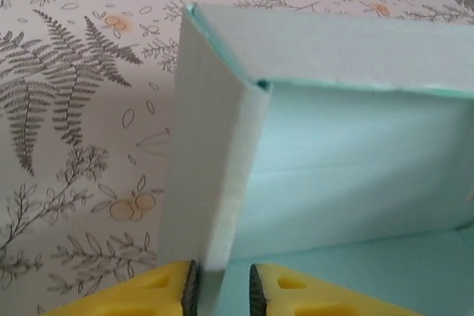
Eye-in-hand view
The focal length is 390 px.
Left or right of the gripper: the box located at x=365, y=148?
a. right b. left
a
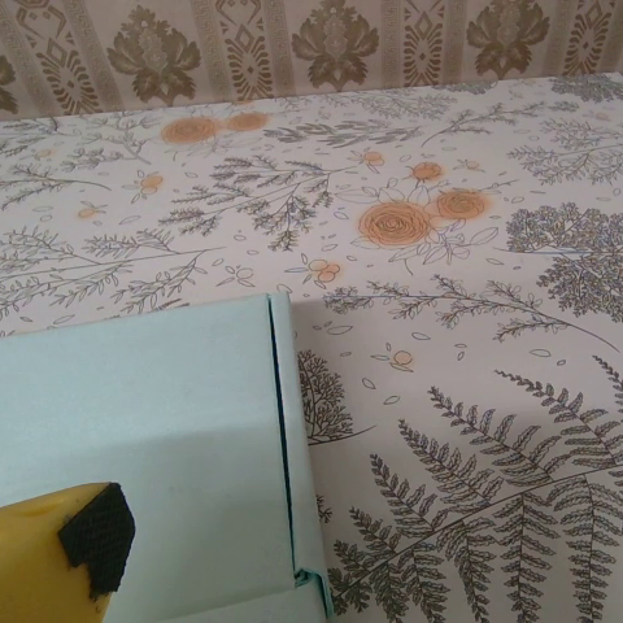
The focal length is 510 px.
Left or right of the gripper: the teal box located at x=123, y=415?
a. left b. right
a
